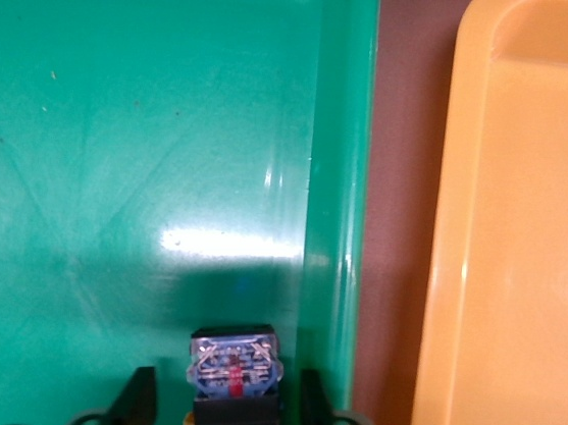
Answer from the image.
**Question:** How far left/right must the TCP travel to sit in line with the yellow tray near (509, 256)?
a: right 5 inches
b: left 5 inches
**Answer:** a

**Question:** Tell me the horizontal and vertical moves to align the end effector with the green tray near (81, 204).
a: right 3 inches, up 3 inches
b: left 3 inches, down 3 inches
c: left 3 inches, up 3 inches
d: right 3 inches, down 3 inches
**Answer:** c

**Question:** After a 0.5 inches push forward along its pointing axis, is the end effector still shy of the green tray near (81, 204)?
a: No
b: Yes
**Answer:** b

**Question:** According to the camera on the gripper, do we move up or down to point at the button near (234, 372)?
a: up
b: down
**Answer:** a

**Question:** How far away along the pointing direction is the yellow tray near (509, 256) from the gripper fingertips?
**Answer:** 1 inch

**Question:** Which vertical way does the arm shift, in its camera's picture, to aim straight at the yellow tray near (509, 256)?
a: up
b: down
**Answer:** a

